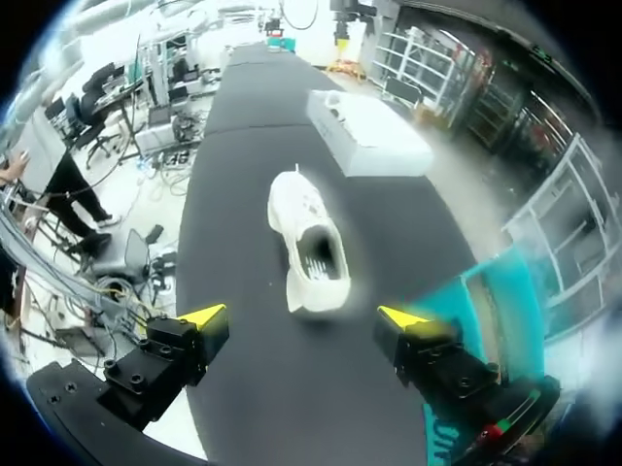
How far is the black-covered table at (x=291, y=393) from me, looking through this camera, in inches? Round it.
10
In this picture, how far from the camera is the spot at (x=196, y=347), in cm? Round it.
7
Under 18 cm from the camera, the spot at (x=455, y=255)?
No
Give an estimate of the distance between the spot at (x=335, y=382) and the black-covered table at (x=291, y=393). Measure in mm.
72
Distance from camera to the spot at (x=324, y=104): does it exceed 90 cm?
No
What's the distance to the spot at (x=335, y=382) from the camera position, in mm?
261
